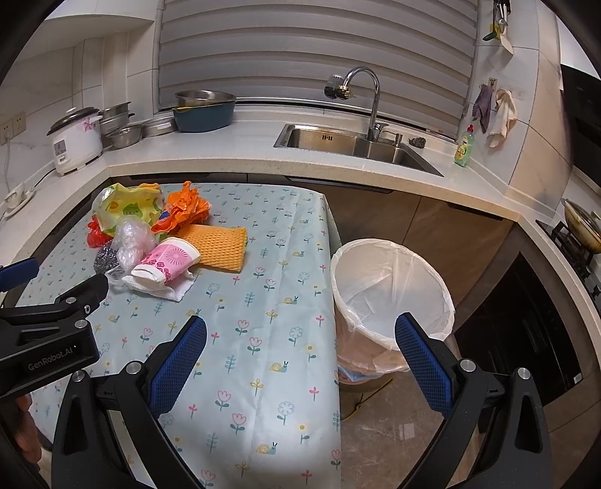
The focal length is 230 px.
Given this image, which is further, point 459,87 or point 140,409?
point 459,87

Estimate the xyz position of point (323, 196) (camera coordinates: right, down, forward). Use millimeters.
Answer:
(55, -145, 586)

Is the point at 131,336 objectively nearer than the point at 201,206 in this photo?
Yes

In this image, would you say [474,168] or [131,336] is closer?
[131,336]

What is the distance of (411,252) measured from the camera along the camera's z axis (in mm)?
461

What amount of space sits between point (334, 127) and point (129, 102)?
3.412ft

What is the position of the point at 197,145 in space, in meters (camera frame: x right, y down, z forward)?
(-0.341, -0.347, 0.645)

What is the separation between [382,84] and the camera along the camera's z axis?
2.874 feet

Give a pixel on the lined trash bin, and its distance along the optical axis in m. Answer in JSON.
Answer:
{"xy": [391, 293], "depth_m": 0.522}

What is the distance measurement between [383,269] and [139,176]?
750mm

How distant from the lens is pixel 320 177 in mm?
587

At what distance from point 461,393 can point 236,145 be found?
0.750 meters

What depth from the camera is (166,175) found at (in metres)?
0.578

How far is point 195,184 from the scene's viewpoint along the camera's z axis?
58.1cm

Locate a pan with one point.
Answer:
[582, 230]

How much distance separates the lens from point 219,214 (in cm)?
46.9

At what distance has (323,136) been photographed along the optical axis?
0.965 metres

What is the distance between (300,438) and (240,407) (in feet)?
0.233

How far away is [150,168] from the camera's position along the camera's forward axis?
0.555 metres
